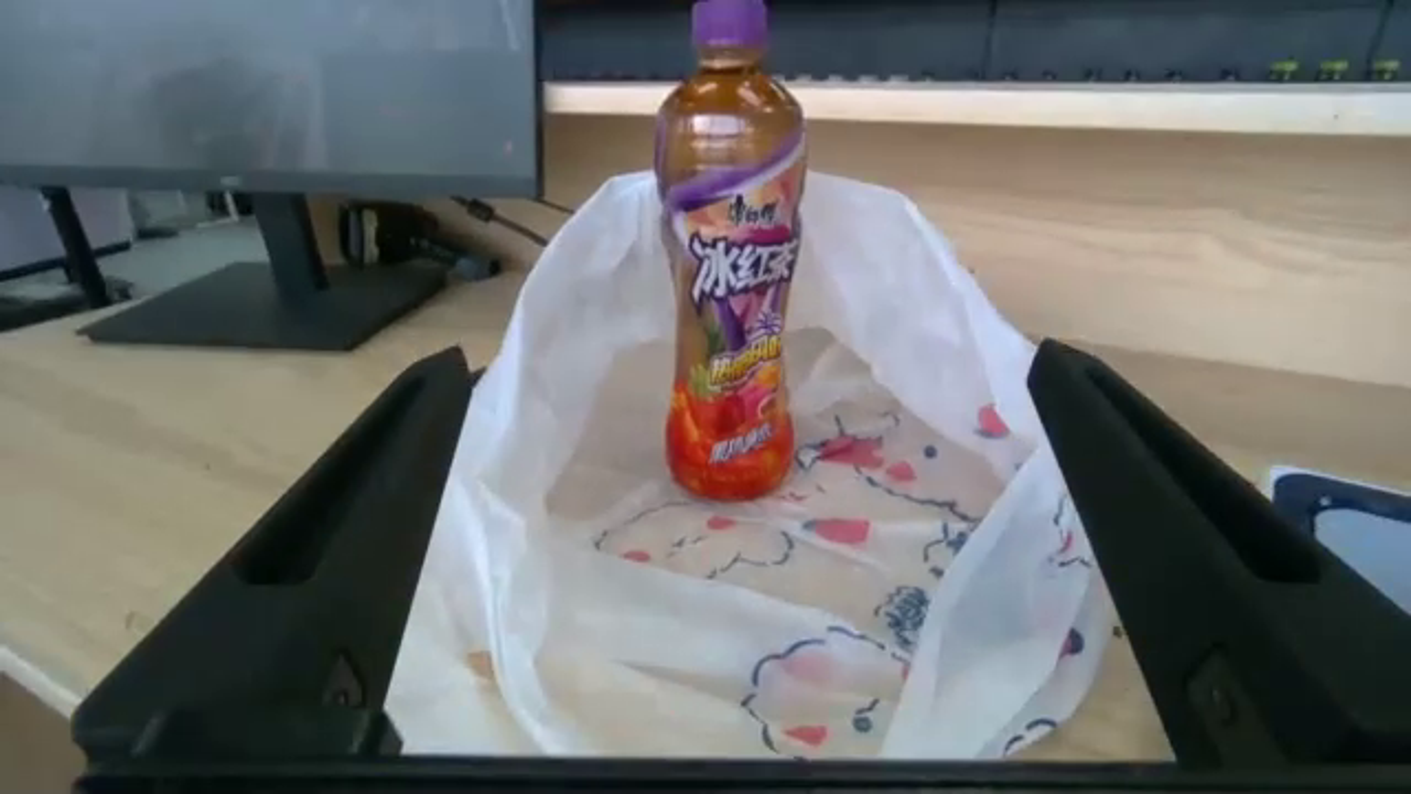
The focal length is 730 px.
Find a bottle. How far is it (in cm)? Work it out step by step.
Pixel: (728, 117)
Endpoints: (669, 250), (799, 250)
Apparent size = 799 - 669 = 130 px
Real size ≈ 5.5 cm
Depth = focal length · real size / apparent size = 730 · 5.5 / 130 = 30.9 cm
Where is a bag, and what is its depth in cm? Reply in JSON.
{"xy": [865, 616], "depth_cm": 29.4}
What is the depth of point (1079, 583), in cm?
28.1
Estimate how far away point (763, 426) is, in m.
0.348
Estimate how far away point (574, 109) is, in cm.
52.3
